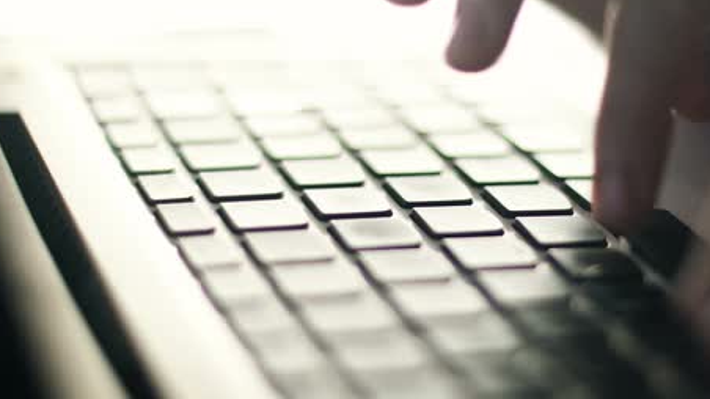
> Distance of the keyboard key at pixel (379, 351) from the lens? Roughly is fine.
about 28 cm
